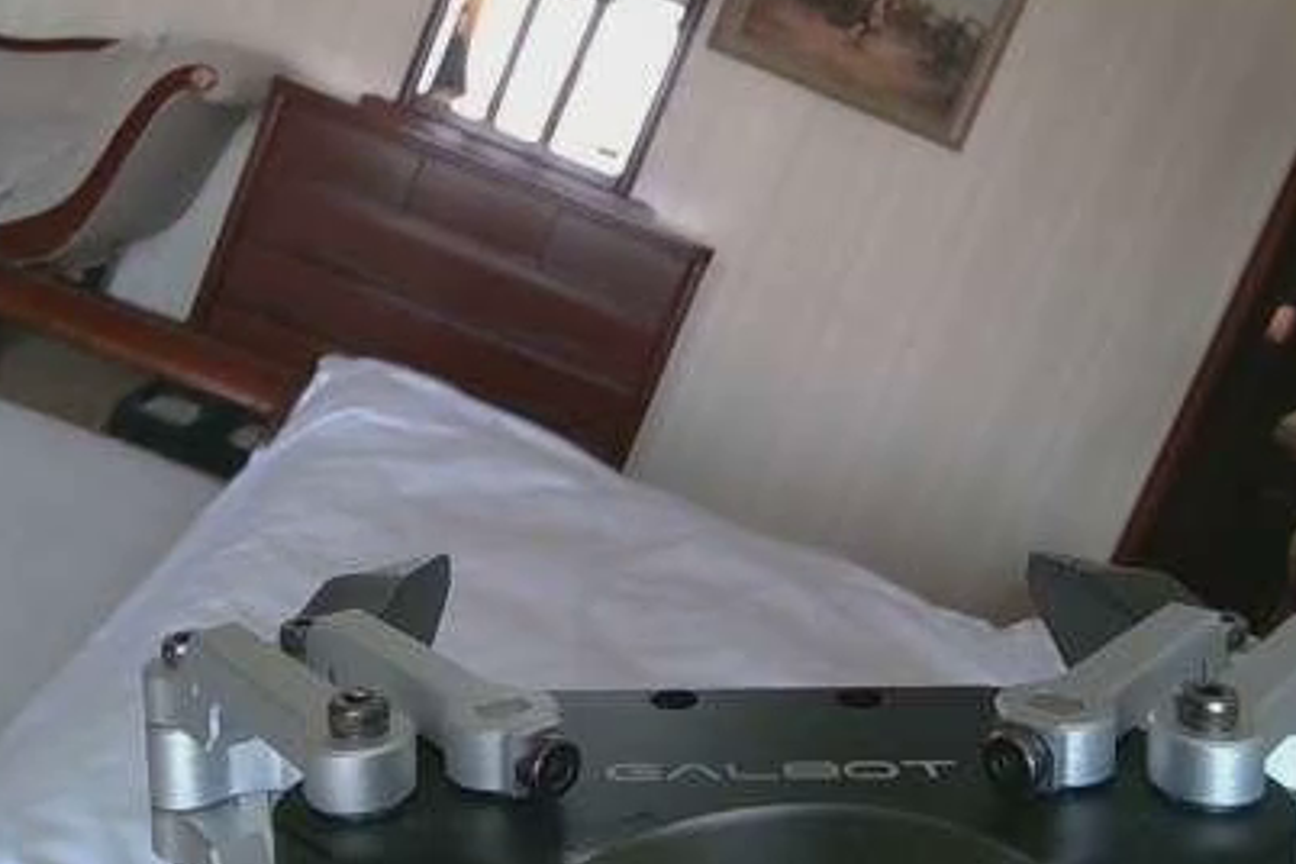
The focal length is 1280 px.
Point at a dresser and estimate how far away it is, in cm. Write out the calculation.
Pixel: (456, 275)
Opposite edges: (235, 190), (666, 362)
Apparent size = √((666 - 235)² + (362 - 190)²) = 464 px
Actual size ≈ 114.9 cm
Depth = focal length · actual size / apparent size = 1280 · 114.9 / 464 = 317.0 cm
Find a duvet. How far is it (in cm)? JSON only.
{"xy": [572, 578], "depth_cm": 126.6}
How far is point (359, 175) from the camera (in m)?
3.130
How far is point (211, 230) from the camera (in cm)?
350.0
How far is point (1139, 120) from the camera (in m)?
3.720
